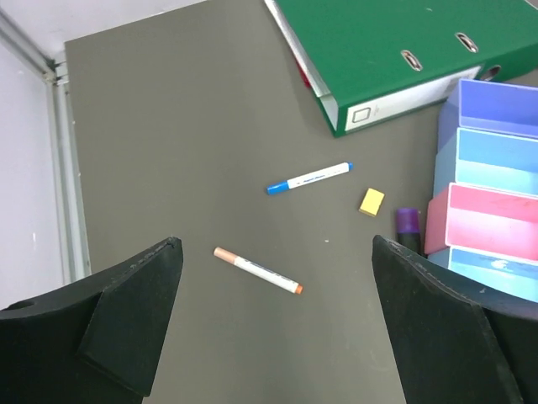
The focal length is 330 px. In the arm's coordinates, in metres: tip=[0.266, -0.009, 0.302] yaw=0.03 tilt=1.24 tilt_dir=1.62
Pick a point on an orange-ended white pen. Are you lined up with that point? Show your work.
Orange-ended white pen: at (256, 269)
Where the gripper would land, going straight down: (296, 299)
Gap right in the picture ≈ -0.049 m
Gap up in the picture ≈ 0.035 m
Picture right, in the arm's axes = (cos(yaw), sin(yaw)) = (cos(0.03), sin(0.03)) = (1.000, 0.030)
Picture up, in the arm's axes = (-sin(yaw), cos(yaw)) = (-0.030, 1.000)
Move = gap right × picture right + gap up × picture up = -0.049 × (1.000, 0.030) + 0.035 × (-0.030, 1.000) = (-0.050, 0.034) m
Target = tip + move = (0.266, -0.009) + (-0.050, 0.034) = (0.216, 0.025) m
Distance to move = √((-0.050)² + 0.034²) = 0.060 m
Lined up (within 0.02 m)? 0.060 ≥ 0.02, so no
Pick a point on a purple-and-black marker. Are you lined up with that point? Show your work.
Purple-and-black marker: at (408, 227)
Where the gripper would land, going straight down: (296, 299)
Gap right in the picture ≈ 0.145 m
Gap up in the picture ≈ 0.085 m
Picture right, in the arm's axes = (cos(yaw), sin(yaw)) = (cos(0.03), sin(0.03)) = (1.000, 0.030)
Picture up, in the arm's axes = (-sin(yaw), cos(yaw)) = (-0.030, 1.000)
Move = gap right × picture right + gap up × picture up = 0.145 × (1.000, 0.030) + 0.085 × (-0.030, 1.000) = (0.142, 0.089) m
Target = tip + move = (0.266, -0.009) + (0.142, 0.089) = (0.408, 0.080) m
Distance to move = √(0.142² + 0.089²) = 0.168 m
Lined up (within 0.02 m)? 0.168 ≥ 0.02, so no
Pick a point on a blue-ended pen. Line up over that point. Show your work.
Blue-ended pen: at (345, 167)
Where the gripper would land, going straight down: (296, 299)
Gap right in the picture ≈ 0.073 m
Gap up in the picture ≈ 0.174 m
Picture right, in the arm's axes = (cos(yaw), sin(yaw)) = (cos(0.03), sin(0.03)) = (1.000, 0.030)
Picture up, in the arm's axes = (-sin(yaw), cos(yaw)) = (-0.030, 1.000)
Move = gap right × picture right + gap up × picture up = 0.073 × (1.000, 0.030) + 0.174 × (-0.030, 1.000) = (0.068, 0.176) m
Target = tip + move = (0.266, -0.009) + (0.068, 0.176) = (0.334, 0.167) m
Distance to move = √(0.068² + 0.176²) = 0.189 m
Lined up to begin with (within 0.02 m)? 0.189 ≥ 0.02, so no
